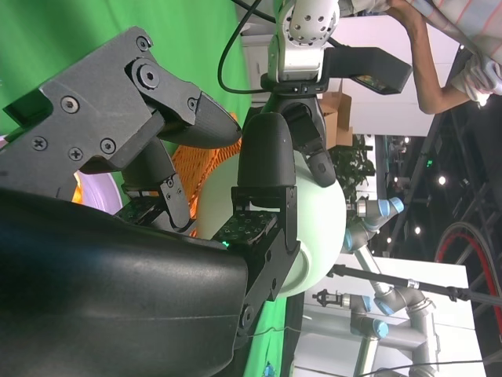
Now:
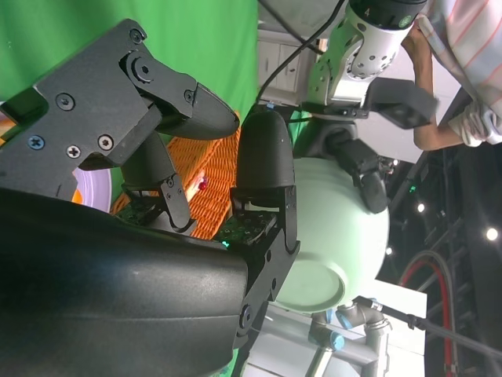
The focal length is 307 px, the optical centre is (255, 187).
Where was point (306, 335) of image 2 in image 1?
[348, 328]
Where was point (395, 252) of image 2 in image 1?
[424, 230]
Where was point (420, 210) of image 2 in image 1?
[442, 183]
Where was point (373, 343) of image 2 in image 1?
[419, 325]
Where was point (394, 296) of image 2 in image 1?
[432, 272]
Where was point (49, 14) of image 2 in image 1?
[35, 50]
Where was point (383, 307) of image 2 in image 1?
[420, 284]
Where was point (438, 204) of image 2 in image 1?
[459, 173]
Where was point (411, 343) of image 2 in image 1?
[459, 319]
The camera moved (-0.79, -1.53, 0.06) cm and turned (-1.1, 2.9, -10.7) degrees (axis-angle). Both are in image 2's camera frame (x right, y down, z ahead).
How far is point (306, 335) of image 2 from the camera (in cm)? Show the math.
In image 1: (348, 328)
Lens distortion: small
With the camera's turn undone = (348, 328) rotated by (1.1, -2.9, 10.7) degrees = (304, 332)
Parallax in y = 332 - 335 = -3 px, too small to triangulate
Depth ≈ 166.6 cm
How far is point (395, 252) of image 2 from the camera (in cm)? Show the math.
In image 1: (424, 230)
Lens distortion: small
With the camera's turn undone = (424, 230) rotated by (1.1, -2.9, 10.7) degrees = (394, 251)
Parallax in x = 394 - 395 = -1 px, too small to triangulate
Depth ≈ 578.7 cm
